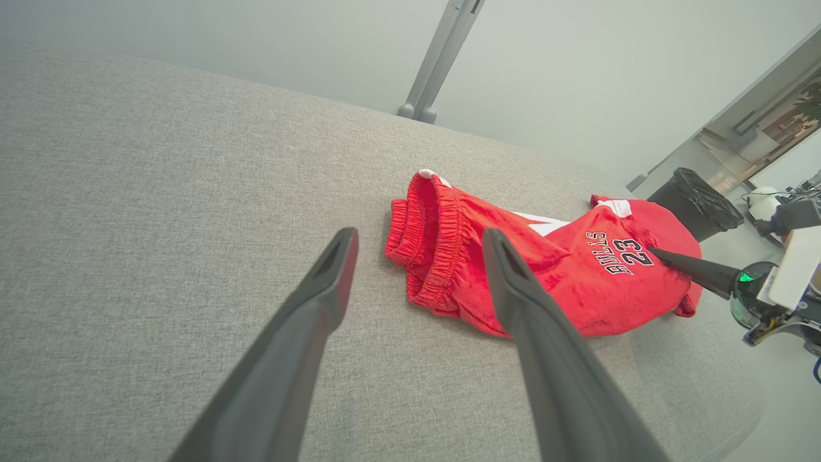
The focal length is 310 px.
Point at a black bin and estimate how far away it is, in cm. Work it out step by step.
Pixel: (696, 204)
Endpoints: (666, 182), (724, 231)
Size in pixels = sqrt((724 - 666)**2 + (231 - 182)**2) = 76 px
Real size ~ 25.0 cm
Depth = focal length * real size / size in pixels = 310 * 25.0 / 76 = 102.0 cm
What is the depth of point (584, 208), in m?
0.486
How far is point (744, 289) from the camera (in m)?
0.270
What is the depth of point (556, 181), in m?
0.514
